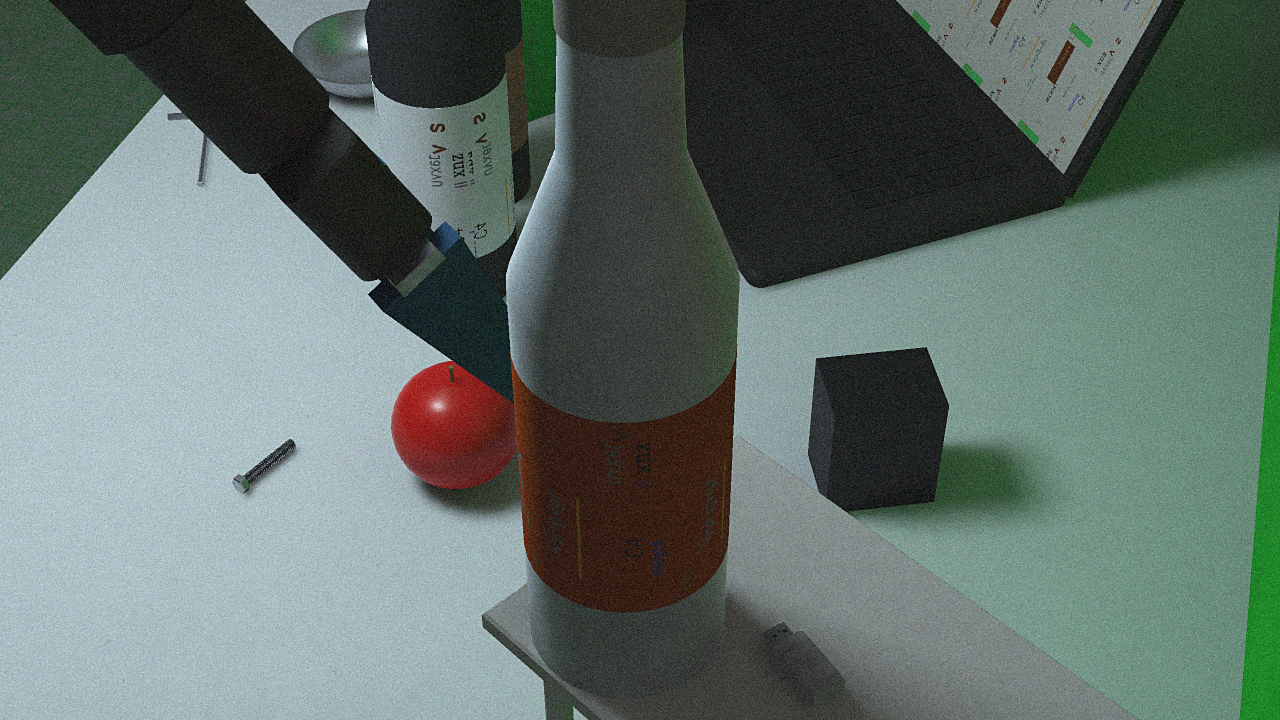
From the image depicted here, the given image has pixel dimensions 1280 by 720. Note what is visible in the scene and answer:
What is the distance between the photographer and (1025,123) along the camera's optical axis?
46.91 inches

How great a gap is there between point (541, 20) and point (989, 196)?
31.6 cm

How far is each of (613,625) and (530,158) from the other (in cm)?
73.3

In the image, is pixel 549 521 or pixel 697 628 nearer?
pixel 549 521

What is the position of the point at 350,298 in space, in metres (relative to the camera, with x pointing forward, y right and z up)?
(1.104, -0.178, 0.038)

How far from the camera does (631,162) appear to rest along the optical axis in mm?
418

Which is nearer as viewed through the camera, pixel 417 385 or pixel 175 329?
pixel 417 385

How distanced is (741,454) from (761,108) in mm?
657

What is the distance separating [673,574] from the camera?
0.499 m

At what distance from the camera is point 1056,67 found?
3.834 ft

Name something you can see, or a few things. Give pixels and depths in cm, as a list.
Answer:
- box (877, 428): 93.1 cm
- bottle (623, 366): 44.2 cm

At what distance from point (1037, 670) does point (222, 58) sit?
0.334 m

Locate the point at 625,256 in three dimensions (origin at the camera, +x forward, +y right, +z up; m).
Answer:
(0.429, -0.003, 0.025)

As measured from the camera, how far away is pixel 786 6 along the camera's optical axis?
1324 mm

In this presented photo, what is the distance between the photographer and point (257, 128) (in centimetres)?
62.7

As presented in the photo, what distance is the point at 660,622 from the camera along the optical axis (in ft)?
1.678

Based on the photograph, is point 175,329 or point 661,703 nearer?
point 661,703

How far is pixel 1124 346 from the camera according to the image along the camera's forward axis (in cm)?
106.9
